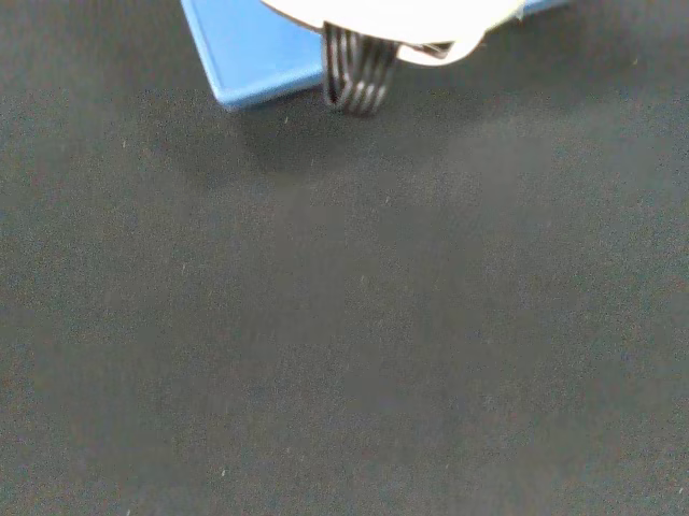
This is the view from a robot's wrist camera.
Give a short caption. Blue and white objects on a dark surface
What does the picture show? It shows a dark surface with a blue object, a white rounded object and a dark pronged item that looks like a fork, all partly visible at the top edge.
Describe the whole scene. A mostly empty, dark grey surface with a few pale specks fills the view. At the top edge, partly cut off, are a flat-sided blue object, a bright white rounded object and a dark, shiny item with fork-like prongs. Soft shadows fall on the surface around them.
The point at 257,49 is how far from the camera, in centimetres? 27.9 cm
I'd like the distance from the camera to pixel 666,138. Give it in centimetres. 27.2 cm
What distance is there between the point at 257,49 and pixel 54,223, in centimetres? 11.2 cm
